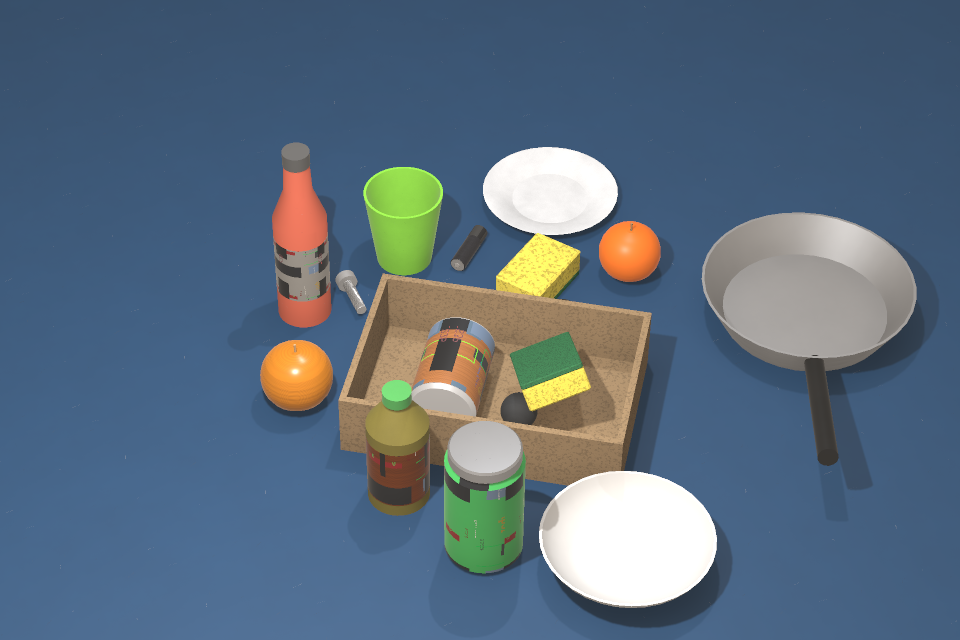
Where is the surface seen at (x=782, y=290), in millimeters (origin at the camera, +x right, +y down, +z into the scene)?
(346, -34, 2609)

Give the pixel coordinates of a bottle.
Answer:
(301, 244)

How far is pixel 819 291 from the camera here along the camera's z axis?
2.608m

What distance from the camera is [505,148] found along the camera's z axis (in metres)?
2.795

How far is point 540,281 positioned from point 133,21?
2.445 ft

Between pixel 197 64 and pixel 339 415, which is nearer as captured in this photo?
pixel 339 415

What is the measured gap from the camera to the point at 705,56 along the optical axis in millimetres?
2932

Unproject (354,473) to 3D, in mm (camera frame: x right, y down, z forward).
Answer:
(-132, 162, 2404)

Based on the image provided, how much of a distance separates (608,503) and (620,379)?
19.4cm

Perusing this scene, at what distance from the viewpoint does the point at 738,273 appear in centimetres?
262.9

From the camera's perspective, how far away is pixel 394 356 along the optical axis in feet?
8.291

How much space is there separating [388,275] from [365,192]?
11.9 centimetres

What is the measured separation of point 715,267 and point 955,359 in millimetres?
287

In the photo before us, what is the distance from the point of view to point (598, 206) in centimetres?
270.0

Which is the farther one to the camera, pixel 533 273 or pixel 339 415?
pixel 533 273

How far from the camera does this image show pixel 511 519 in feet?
7.410

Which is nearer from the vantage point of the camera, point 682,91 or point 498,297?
point 498,297

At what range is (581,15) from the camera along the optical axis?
299.4cm

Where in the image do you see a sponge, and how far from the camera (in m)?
[550,371], 2.381 m
